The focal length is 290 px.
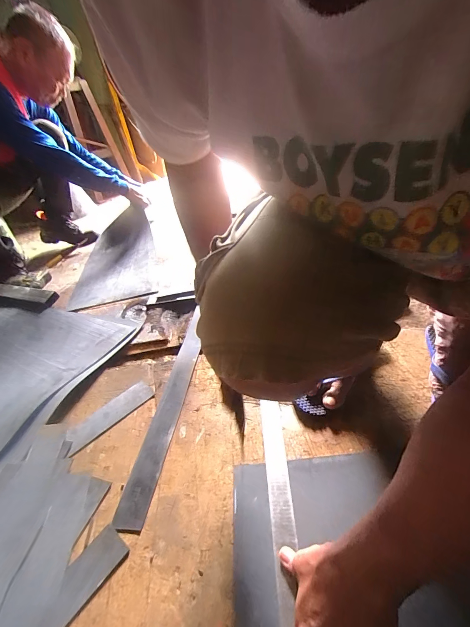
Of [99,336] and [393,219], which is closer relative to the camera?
[393,219]

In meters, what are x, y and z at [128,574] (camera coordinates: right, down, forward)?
(-0.134, 0.330, 0.367)

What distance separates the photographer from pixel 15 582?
368 mm

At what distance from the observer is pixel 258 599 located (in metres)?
0.335

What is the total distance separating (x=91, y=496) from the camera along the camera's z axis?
0.444 meters

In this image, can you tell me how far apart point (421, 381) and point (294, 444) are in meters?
0.280

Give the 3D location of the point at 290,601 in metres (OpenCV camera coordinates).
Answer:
(0.063, 0.329, 0.332)

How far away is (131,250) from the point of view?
44.93 inches

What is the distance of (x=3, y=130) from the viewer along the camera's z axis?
109.3cm

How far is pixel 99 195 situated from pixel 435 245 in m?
2.143

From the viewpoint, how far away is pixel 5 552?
0.399m

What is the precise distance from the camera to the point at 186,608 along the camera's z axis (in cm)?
33.8

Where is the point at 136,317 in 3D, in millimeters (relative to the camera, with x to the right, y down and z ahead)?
(-278, 10, 820)

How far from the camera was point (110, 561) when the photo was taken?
1.242 ft

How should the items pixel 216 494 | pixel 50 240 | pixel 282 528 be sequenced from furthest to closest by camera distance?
pixel 50 240 > pixel 216 494 > pixel 282 528

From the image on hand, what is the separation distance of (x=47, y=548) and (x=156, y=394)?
27.1cm

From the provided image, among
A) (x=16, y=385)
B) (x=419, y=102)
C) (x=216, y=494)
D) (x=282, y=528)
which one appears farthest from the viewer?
(x=16, y=385)

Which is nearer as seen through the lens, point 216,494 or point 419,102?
point 419,102

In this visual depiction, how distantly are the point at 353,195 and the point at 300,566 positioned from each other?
36.8 cm

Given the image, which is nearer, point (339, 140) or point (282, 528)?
point (339, 140)

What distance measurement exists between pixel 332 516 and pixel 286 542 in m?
0.069

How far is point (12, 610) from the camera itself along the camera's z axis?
0.348 meters

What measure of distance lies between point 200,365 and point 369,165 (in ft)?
1.771
